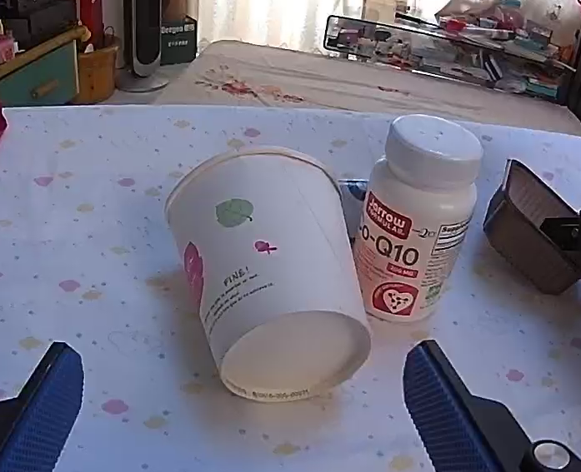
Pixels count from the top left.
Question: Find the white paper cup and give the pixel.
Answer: (272, 270)

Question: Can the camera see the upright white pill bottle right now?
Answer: yep

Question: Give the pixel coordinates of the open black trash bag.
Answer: not found

